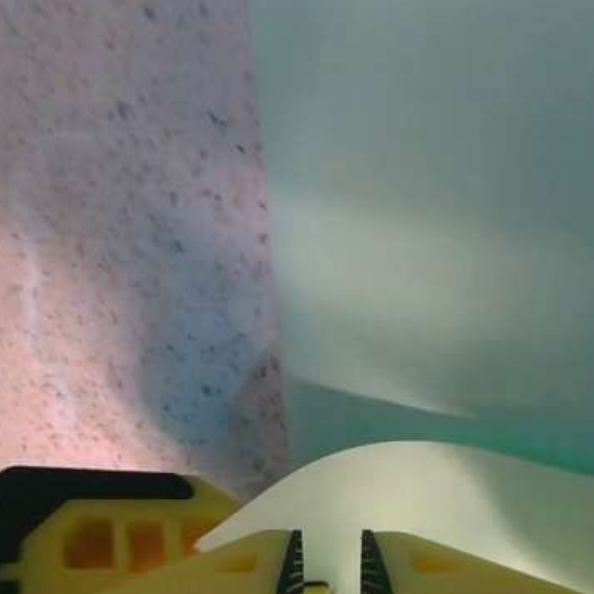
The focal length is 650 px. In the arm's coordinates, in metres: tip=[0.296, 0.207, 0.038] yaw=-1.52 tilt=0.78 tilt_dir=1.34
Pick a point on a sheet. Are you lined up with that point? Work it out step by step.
Sheet: at (536, 165)
Spot straight below the gripper: (443, 488)
Error right in the picture ≈ 0.012 m
Error up in the picture ≈ 0.054 m
Picture right, in the arm's axes = (cos(yaw), sin(yaw)) = (cos(-1.52), sin(-1.52)) = (0.051, -0.999)
Picture up, in the arm's axes = (-sin(yaw), cos(yaw)) = (0.999, 0.051)
Move = error right * picture right + error up * picture up = 0.012 * (0.051, -0.999) + 0.054 * (0.999, 0.051) = (0.055, -0.009) m
Goal = tip + move = (0.296, 0.207) + (0.055, -0.009) = (0.351, 0.198) m
Length of the move = sqrt(0.055^2 + (-0.009)^2) = 0.056 m
Lined up (within 0.02 m)? 0.056 >= 0.02, so no
